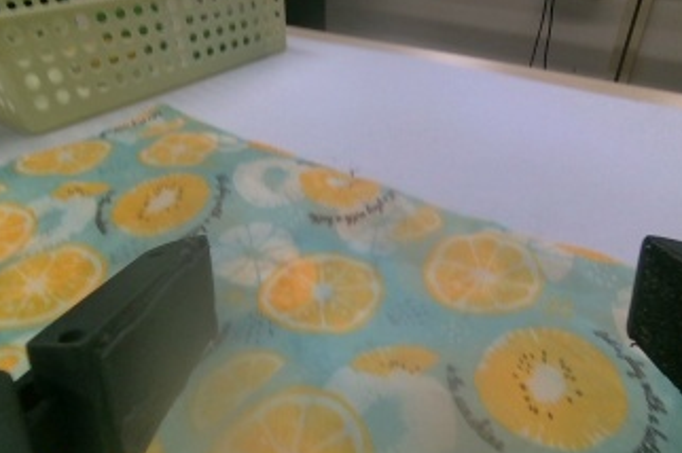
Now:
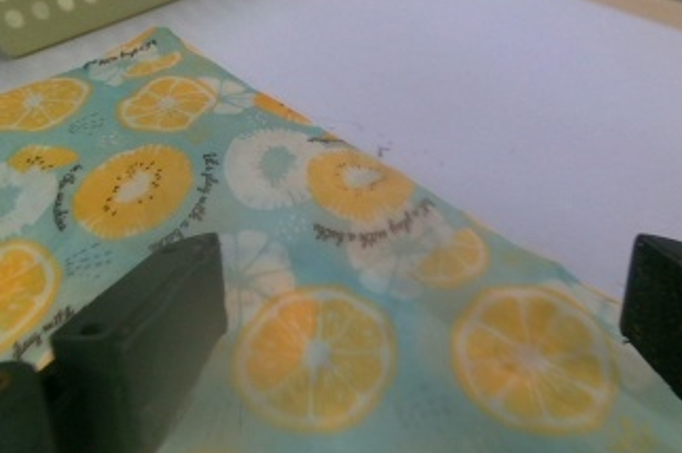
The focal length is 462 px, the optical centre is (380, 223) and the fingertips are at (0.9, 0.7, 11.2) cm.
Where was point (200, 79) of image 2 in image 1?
[202, 134]
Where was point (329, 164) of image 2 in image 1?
[315, 175]
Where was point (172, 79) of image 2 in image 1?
[180, 135]
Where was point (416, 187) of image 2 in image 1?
[382, 185]
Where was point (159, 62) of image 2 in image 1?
[166, 126]
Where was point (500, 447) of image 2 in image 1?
[468, 326]
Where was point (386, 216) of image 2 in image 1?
[363, 203]
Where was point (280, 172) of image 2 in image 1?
[278, 182]
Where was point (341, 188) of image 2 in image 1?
[327, 189]
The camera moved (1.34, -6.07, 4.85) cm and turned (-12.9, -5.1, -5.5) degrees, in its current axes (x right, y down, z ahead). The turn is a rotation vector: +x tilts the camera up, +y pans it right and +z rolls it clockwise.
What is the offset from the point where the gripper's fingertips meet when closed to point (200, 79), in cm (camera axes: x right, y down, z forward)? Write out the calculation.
Same point in image 1: (202, 134)
Lens distortion: small
Without the rotation = (202, 134) rotated by (12.9, 5.1, 5.5) degrees = (251, 8)
Disparity in y = 8 - 79 = -71 px
Pixels from centre = 8 - 223 = -215 px
Depth = (focal length * move down - pixels from centre * move ahead) / disparity = (462 * (-6.07) - (-215) * 4.85) / (-71) = (-2804.34 - (-1042.75)) / (-71) = -1761.59 / (-71) = 24.8 cm
Right of the camera = (x - centre x) * depth / focal length = (200 - 380) * 24.8 / 462 = -9.7 cm
Down from the camera = (y - centre y) * depth / focal length = (79 - 223) * 24.8 / 462 = -7.7 cm
From the fingertips = (right, down, depth) - fingertips = (-9.7, -7.7, 24.8) - (0.9, 0.7, 11.2) = (-10.6, -8.4, 13.6) cm
Between the fingers? no
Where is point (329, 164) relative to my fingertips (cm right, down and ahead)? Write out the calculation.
Same point in image 1: (315, 175)
Lens distortion: small
Without the rotation = (315, 175) rotated by (12.9, 5.1, 5.5) degrees = (365, 62)
Disparity in y = 62 - 164 = -102 px
Pixels from centre = 62 - 223 = -161 px
Depth = (focal length * move down - pixels from centre * move ahead) / disparity = (462 * (-6.07) - (-161) * 4.85) / (-102) = (-2804.34 - (-780.85)) / (-102) = -2023.49 / (-102) = 19.8 cm
Right of the camera = (x - centre x) * depth / focal length = (329 - 380) * 19.8 / 462 = -2.2 cm
Down from the camera = (y - centre y) * depth / focal length = (164 - 223) * 19.8 / 462 = -2.5 cm
From the fingertips = (right, down, depth) - fingertips = (-2.2, -2.5, 19.8) - (0.9, 0.7, 11.2) = (-3.1, -3.2, 8.6) cm
Between the fingers? no
